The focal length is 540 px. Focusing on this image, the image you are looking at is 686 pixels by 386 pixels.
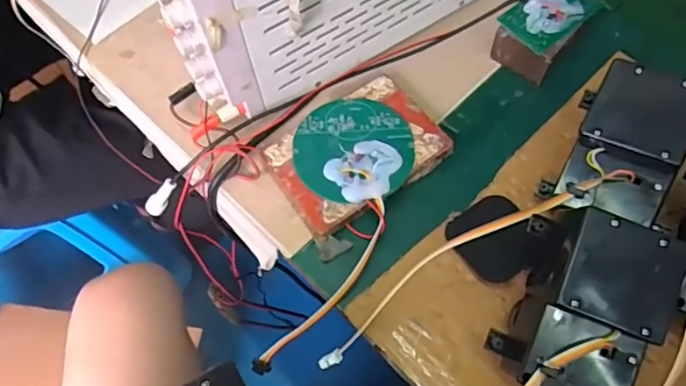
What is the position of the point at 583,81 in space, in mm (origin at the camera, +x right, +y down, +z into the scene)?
(188, -87, 419)

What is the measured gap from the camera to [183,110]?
0.425m

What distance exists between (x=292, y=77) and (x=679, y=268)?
27.6cm

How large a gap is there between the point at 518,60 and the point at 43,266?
1.170 metres

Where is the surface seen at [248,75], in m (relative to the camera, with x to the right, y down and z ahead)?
(-0.065, -0.082, 0.372)

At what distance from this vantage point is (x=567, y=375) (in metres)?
0.286

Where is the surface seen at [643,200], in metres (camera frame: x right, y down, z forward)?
(0.184, 0.005, 0.328)

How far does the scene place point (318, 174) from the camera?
0.383 metres

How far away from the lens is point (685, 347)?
290 mm

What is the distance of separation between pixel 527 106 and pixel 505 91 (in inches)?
0.85

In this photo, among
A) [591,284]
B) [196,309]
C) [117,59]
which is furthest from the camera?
[196,309]

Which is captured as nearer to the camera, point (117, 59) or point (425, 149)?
point (425, 149)

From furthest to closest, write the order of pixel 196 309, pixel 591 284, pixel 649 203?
pixel 196 309 → pixel 649 203 → pixel 591 284

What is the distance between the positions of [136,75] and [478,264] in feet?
1.039

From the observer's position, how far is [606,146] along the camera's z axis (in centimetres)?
33.9

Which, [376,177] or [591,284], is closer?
[591,284]

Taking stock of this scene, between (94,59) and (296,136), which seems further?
(94,59)

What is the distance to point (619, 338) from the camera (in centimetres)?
28.9

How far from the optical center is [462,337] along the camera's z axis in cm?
34.3

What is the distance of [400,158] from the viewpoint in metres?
0.385

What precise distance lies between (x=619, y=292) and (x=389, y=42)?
254 mm

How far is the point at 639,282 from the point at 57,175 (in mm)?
637

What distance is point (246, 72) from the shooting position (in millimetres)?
368
